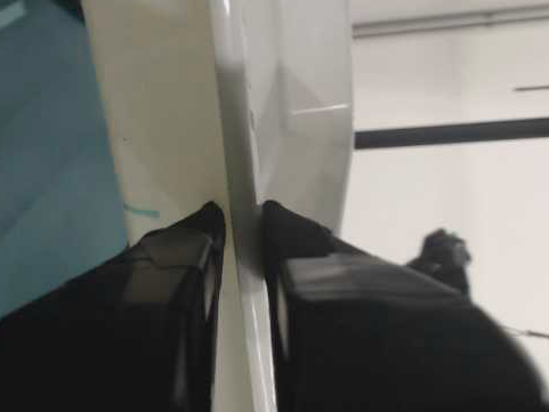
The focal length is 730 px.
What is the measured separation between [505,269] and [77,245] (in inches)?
44.05

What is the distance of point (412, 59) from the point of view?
135.7 cm

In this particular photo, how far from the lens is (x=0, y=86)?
56.8 cm

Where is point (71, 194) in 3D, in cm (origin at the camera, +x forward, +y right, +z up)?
(66.7, -18.8, 1.1)

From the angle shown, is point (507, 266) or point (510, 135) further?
point (507, 266)

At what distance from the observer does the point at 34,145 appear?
24.07 inches

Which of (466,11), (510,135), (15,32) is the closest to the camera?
(15,32)

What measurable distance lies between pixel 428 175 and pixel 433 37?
294 millimetres

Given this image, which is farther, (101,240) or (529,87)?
(529,87)

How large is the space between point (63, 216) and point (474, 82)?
928mm

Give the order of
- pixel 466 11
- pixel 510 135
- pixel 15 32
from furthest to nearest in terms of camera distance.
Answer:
1. pixel 466 11
2. pixel 510 135
3. pixel 15 32

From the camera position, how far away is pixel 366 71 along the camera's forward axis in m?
1.390

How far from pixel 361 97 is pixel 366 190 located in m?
0.216

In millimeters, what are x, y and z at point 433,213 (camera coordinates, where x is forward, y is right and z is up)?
(1530, 331, -17)

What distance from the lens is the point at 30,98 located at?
606mm

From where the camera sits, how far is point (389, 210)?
5.087ft

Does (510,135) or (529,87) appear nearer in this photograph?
(510,135)

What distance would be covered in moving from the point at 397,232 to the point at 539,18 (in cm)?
52.3

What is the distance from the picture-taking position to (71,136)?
0.666 m

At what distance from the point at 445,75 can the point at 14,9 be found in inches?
37.11

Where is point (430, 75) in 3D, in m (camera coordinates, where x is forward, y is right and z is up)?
(1.365, 0.293, 0.244)

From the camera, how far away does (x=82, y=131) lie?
68.7cm

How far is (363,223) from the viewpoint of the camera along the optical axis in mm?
1580
